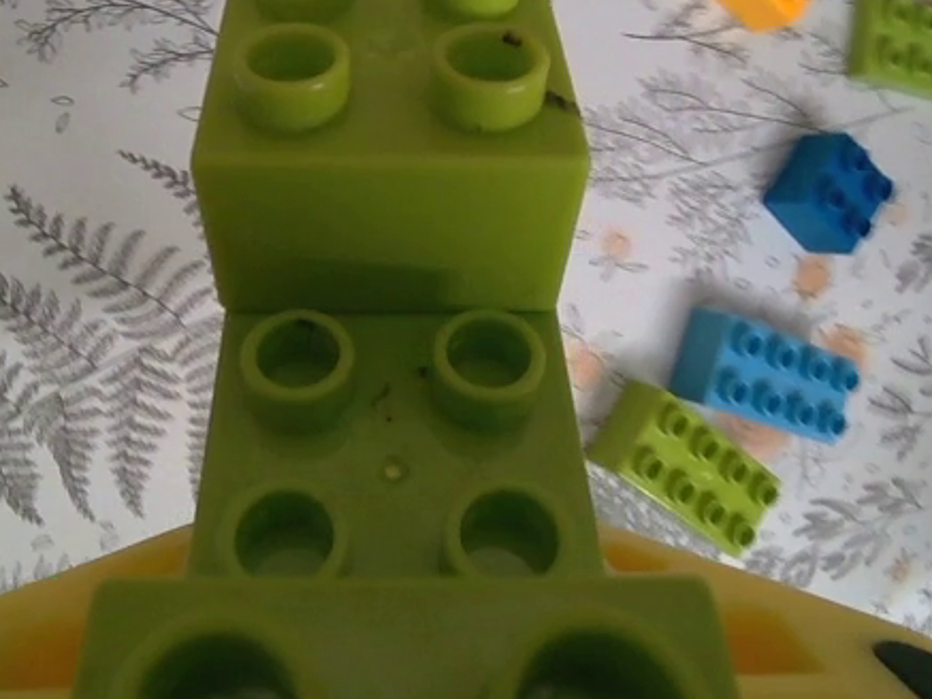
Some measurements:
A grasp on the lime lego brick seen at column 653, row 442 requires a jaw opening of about 2.9 centimetres.
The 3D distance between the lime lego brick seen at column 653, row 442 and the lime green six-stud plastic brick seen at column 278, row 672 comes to 23.8 centimetres.
